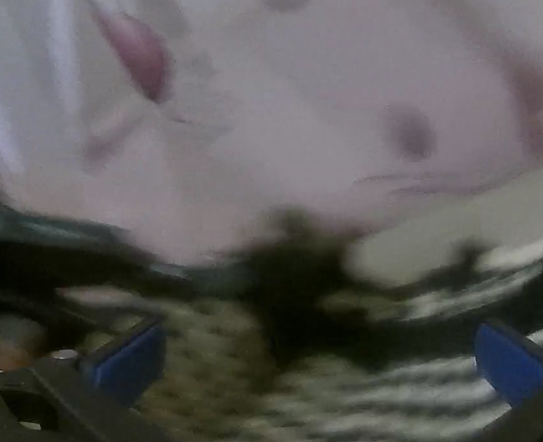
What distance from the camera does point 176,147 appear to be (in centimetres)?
65.0

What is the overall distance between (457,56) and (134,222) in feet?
1.99

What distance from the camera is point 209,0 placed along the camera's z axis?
56.9 cm

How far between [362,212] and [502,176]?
18.8cm

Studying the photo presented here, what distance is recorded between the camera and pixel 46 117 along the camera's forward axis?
0.83 metres

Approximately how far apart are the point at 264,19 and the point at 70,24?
401 millimetres

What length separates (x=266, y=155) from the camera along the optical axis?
0.63 metres

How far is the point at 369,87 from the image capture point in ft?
1.79

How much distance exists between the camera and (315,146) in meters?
0.61

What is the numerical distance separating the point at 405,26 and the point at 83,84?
22.12 inches

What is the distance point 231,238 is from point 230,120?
0.19 m

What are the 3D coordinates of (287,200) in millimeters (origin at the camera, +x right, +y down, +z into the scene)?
(21, -28, 650)

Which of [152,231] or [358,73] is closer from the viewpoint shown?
[358,73]

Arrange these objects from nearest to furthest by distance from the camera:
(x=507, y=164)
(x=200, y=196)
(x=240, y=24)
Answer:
(x=507, y=164) < (x=240, y=24) < (x=200, y=196)

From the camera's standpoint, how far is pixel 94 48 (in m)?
0.73

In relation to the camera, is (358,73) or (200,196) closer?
(358,73)

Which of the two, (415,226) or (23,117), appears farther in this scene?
(23,117)

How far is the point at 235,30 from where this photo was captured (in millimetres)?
576

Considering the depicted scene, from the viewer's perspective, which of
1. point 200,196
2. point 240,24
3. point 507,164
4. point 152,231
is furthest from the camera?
point 152,231

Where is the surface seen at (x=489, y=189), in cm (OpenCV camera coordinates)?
(25.5, -3.7, 52.4)

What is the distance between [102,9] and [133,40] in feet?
0.23

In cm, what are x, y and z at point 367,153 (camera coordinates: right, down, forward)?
(11.8, -8.3, 58.3)

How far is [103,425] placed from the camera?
2.70 inches
